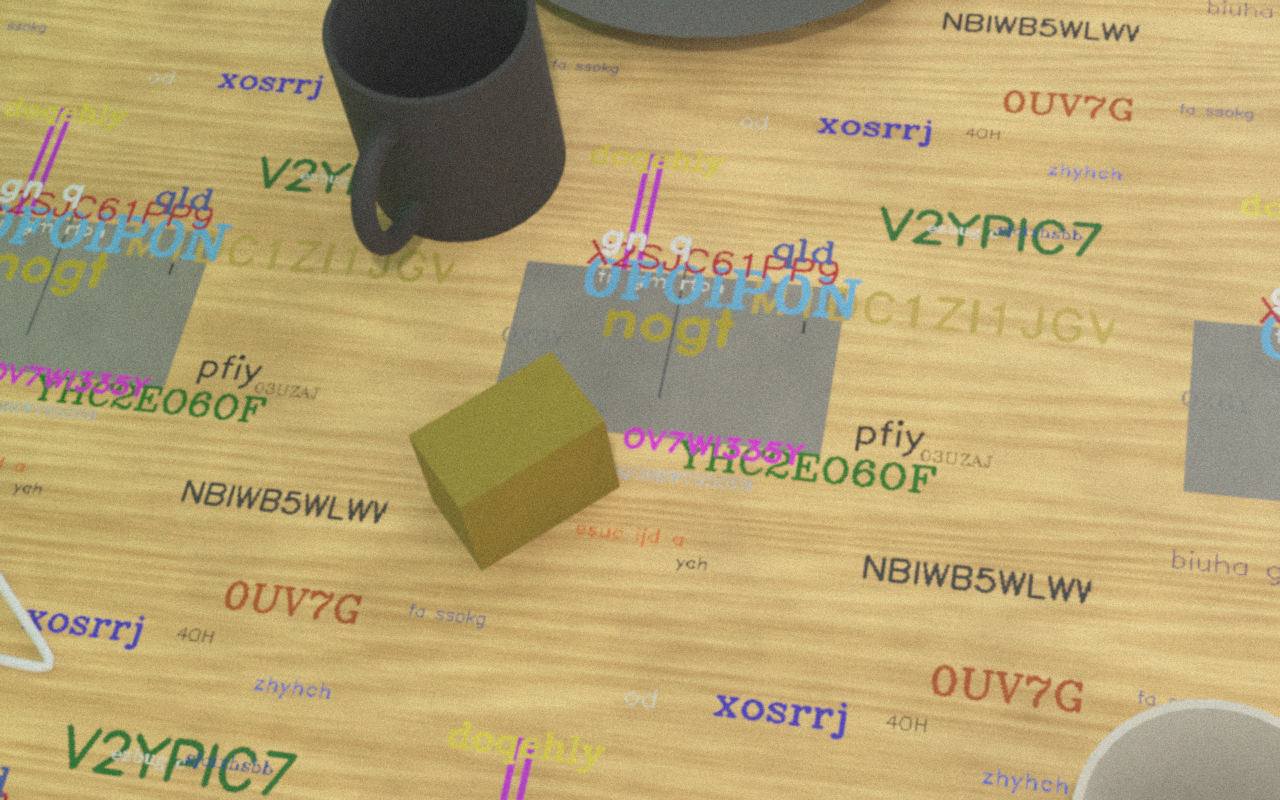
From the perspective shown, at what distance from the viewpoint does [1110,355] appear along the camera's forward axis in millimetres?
853

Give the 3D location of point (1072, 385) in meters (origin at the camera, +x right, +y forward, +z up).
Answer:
(0.167, 0.847, 0.006)

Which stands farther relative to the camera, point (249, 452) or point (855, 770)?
point (249, 452)

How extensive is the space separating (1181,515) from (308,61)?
1.413 feet

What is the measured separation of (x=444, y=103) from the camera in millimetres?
841

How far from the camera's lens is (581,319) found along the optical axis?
888 mm

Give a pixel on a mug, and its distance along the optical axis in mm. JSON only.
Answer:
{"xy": [449, 141], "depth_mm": 860}

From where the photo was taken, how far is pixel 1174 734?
69.3 centimetres

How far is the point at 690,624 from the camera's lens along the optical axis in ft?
2.659

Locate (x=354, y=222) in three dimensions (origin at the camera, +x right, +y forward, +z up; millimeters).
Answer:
(-111, 856, 69)

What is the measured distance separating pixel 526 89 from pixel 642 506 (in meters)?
0.171

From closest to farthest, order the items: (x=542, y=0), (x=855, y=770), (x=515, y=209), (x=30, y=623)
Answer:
(x=855, y=770) → (x=30, y=623) → (x=515, y=209) → (x=542, y=0)

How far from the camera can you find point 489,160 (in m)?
0.876

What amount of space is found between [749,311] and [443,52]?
179 mm

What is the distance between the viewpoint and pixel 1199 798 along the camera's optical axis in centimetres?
72.2

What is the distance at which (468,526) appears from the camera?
0.803 meters

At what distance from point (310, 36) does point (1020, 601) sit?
0.415 m

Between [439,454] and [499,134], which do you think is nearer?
[439,454]
